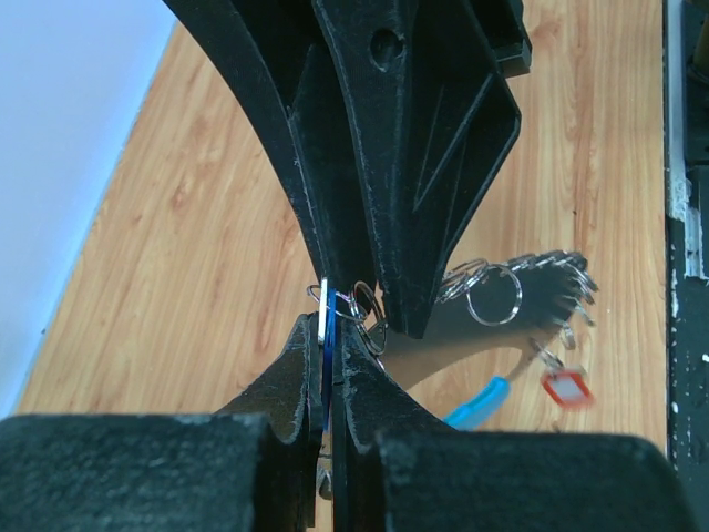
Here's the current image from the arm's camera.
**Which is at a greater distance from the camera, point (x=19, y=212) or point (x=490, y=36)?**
Point (x=19, y=212).

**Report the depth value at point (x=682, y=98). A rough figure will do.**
Approximately 0.45m.

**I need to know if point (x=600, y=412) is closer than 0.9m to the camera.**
Yes.

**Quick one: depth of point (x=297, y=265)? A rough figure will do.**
Approximately 0.53m.

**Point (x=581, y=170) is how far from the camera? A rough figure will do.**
Approximately 0.46m.

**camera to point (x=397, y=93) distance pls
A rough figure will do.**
Approximately 0.11m.

